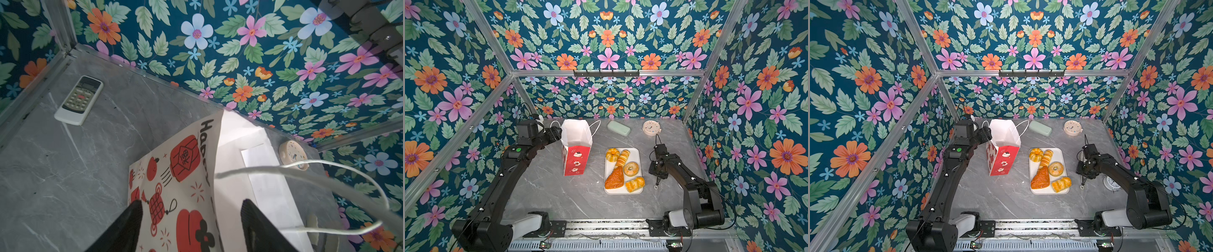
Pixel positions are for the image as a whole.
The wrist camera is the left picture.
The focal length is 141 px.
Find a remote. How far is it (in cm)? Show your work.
Position in the image: (79, 100)
Edge pixels: (65, 123), (94, 78)
Size in the image = sqrt((94 - 65)^2 + (123 - 78)^2) = 54 px
Actual size ≈ 13.1 cm
Distance from the camera = focal length * actual size / size in the image = 141 * 13.1 / 54 = 34.2 cm
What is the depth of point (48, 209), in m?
0.263
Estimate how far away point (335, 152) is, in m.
0.722
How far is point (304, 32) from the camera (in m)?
0.364
